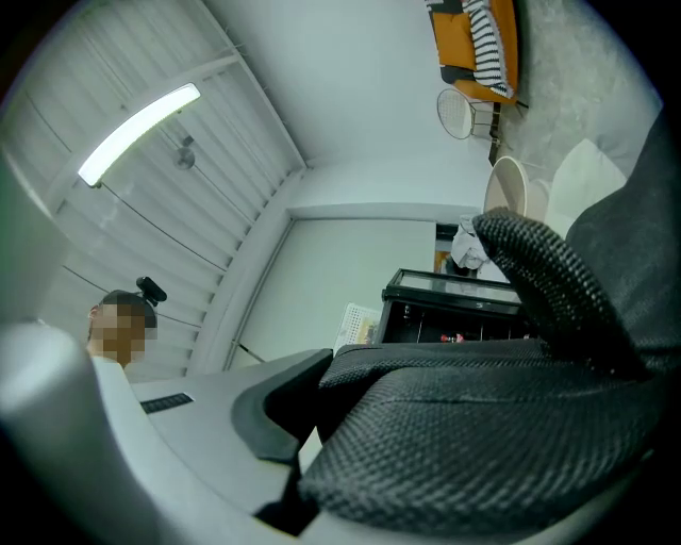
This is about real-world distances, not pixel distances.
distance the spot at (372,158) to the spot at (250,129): 5.7ft.
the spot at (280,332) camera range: 4.8ft.
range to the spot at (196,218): 4.4ft.
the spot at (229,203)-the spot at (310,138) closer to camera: The spot at (229,203).
